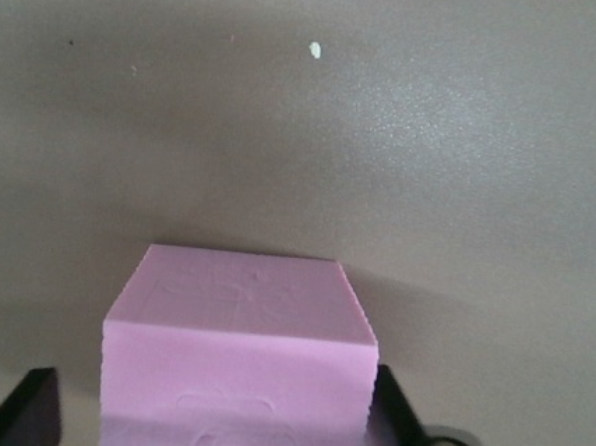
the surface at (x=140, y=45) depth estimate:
15.6 centimeters
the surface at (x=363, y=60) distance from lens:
16.2 centimeters
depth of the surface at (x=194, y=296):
13.8 centimeters
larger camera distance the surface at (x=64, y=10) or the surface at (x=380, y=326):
the surface at (x=380, y=326)
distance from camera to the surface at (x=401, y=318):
18.4 centimeters
